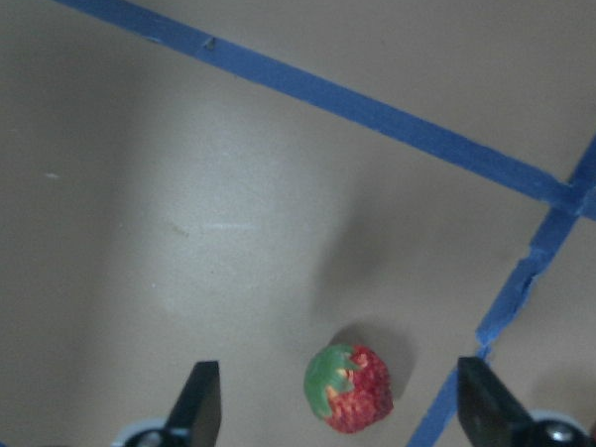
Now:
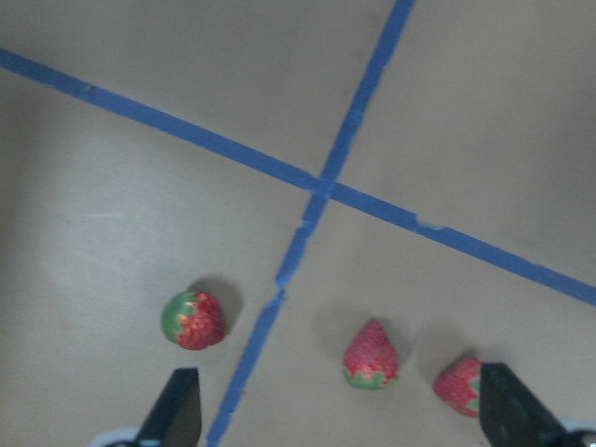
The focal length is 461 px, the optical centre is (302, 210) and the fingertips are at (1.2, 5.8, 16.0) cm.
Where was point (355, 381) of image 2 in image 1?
out of view
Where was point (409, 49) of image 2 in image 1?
out of view
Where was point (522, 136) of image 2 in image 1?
out of view
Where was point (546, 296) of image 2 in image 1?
out of view
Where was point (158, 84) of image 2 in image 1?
[311, 34]
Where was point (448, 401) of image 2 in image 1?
out of view
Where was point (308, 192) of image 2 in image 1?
[546, 205]
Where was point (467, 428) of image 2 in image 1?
out of view
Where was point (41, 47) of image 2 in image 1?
out of view
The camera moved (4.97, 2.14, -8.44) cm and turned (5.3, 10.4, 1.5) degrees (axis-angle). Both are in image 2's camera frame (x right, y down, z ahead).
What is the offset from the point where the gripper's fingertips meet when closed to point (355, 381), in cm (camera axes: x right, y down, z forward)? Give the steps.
Match in image 1: out of view, so can't triangulate
Estimated depth ≈ 24.1 cm
Right of the camera = (x − centre x) × depth ÷ focal length = (355 − 302) × 24.1 ÷ 461 = 2.8 cm
Down from the camera = (y − centre y) × depth ÷ focal length = (381 − 210) × 24.1 ÷ 461 = 8.9 cm
Offset = (right, down, depth) − fingertips = (2.8, 8.9, 24.1) − (1.2, 5.8, 16.0) = (1.6, 3.1, 8.1) cm
Would closing now pinch that exact spot? no
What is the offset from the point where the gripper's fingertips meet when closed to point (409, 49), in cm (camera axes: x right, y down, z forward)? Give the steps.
Match in image 1: out of view, so can't triangulate
Estimated depth ≈ 23.8 cm
Right of the camera = (x − centre x) × depth ÷ focal length = (409 − 302) × 23.8 ÷ 461 = 5.5 cm
Down from the camera = (y − centre y) × depth ÷ focal length = (49 − 210) × 23.8 ÷ 461 = -8.3 cm
Offset = (right, down, depth) − fingertips = (5.5, -8.3, 23.8) − (1.2, 5.8, 16.0) = (4.3, -14.1, 7.8) cm
Would closing now pinch that exact spot? no
